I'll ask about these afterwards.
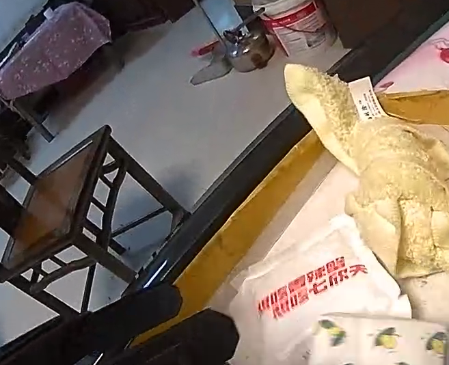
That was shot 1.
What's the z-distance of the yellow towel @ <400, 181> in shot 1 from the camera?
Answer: around 17 cm
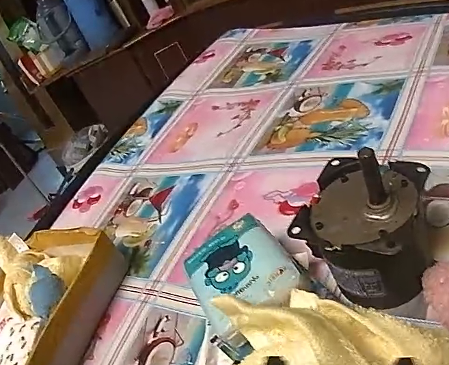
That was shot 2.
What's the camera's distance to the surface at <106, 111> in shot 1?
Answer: around 288 cm
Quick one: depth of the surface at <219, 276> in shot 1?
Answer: around 22 cm
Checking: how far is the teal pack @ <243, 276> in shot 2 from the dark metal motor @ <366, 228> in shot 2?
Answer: around 7 cm
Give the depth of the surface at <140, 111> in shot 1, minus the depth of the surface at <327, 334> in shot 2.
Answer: 236 cm
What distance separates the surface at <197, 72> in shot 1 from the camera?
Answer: around 240 cm
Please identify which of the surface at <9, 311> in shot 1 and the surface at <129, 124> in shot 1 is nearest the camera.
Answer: the surface at <9, 311> in shot 1
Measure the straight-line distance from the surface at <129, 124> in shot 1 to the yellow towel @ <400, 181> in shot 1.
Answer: around 241 cm
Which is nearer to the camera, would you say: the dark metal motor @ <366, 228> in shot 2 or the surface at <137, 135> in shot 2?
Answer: the dark metal motor @ <366, 228> in shot 2
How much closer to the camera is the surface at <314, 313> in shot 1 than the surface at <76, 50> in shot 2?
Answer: 158 cm
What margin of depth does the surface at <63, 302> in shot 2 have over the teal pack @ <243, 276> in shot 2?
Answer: around 6 cm
